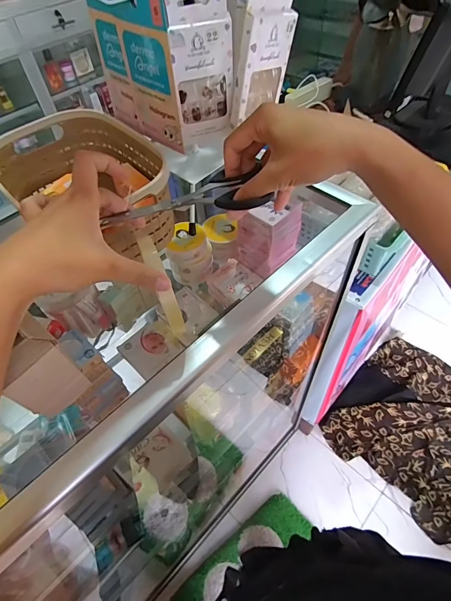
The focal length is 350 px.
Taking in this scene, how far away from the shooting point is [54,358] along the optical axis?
284 mm

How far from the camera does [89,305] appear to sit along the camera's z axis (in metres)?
0.572

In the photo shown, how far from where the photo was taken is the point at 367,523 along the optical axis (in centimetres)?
112.0

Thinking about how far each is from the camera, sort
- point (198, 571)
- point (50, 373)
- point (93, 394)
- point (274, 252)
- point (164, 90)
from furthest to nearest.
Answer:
1. point (198, 571)
2. point (274, 252)
3. point (93, 394)
4. point (164, 90)
5. point (50, 373)

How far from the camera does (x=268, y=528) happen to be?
109.0cm

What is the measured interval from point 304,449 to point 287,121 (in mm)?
1216

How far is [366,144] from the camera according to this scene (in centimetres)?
24.0

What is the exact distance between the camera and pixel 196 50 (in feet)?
1.137

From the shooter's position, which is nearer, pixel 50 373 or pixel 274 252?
pixel 50 373

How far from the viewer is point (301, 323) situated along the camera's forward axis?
21.56 inches

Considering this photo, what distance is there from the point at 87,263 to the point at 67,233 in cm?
2.5

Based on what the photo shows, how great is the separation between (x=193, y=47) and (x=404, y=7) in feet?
2.967

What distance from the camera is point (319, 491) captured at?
46.56 inches

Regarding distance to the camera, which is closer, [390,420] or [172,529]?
[172,529]

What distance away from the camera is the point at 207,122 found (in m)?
0.408

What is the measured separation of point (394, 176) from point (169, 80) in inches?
9.59

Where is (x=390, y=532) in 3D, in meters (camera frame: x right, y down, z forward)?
(0.513, 0.723, 1.102)

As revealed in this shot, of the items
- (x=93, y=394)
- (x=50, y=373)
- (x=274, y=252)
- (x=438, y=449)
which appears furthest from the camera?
(x=438, y=449)

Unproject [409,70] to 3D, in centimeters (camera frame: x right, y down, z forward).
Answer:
(39.2, -49.1, 75.3)

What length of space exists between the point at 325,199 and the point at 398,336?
116.7cm

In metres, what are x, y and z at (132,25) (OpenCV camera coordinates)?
(-0.089, -0.264, 0.339)

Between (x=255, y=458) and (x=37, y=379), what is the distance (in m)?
1.005

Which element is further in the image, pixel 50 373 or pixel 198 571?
pixel 198 571
